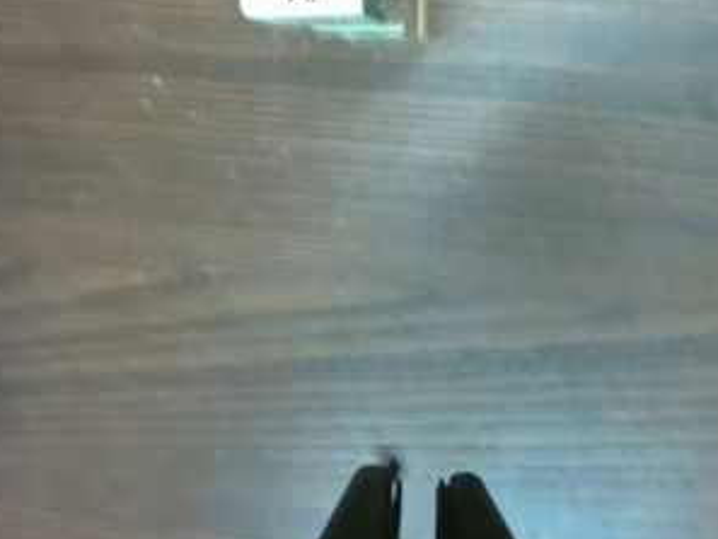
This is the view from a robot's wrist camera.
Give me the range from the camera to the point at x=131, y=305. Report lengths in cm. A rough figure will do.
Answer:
Maybe 35 centimeters.
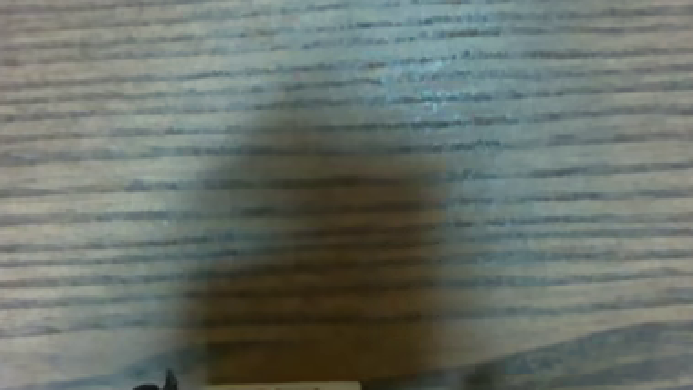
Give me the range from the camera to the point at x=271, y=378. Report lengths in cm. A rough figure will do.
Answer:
Maybe 11 centimeters.
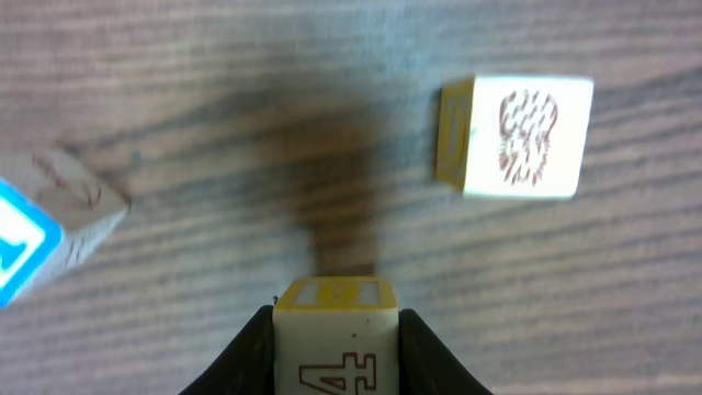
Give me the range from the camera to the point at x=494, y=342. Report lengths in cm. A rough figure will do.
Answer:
Maybe 14 centimeters.
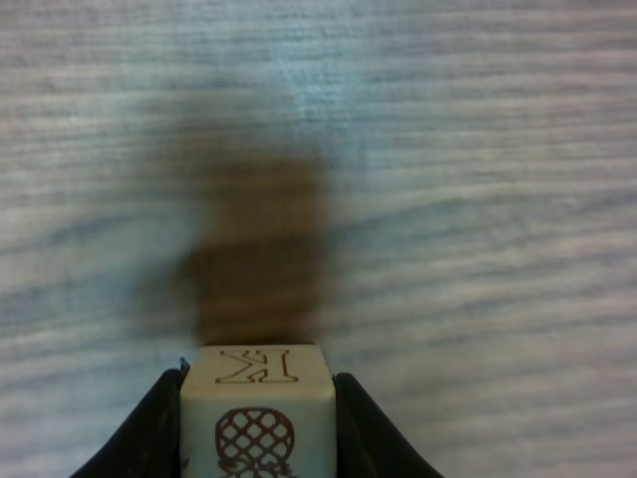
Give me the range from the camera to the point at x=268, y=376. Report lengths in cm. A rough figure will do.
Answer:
Maybe 8 centimeters.
